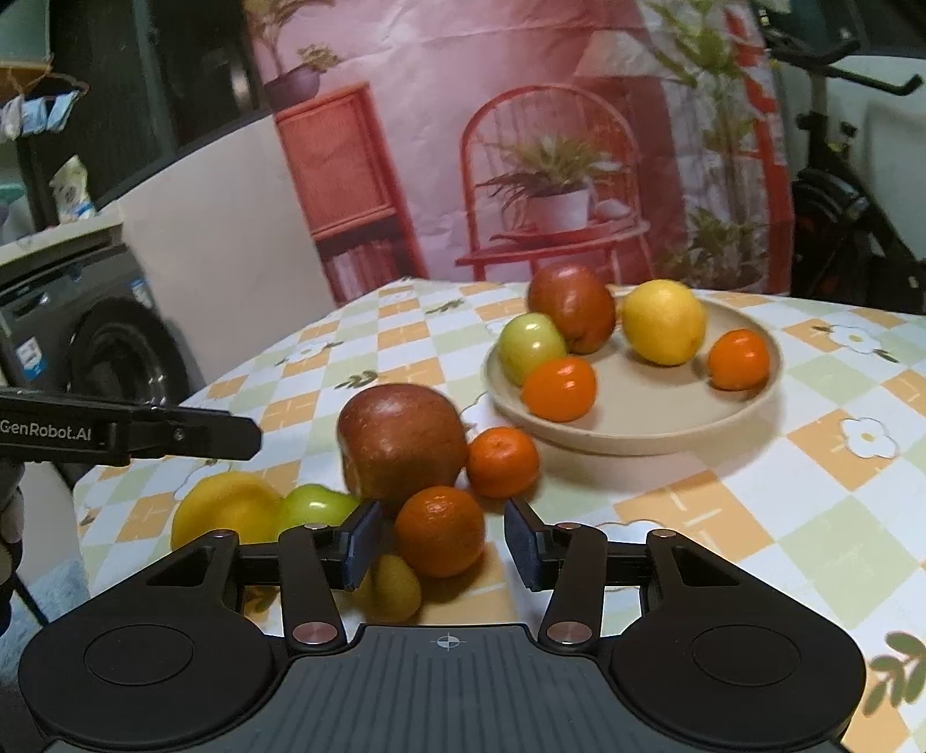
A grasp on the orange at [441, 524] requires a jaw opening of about 36 millimetres.
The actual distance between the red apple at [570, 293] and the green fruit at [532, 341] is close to 54 millimetres.
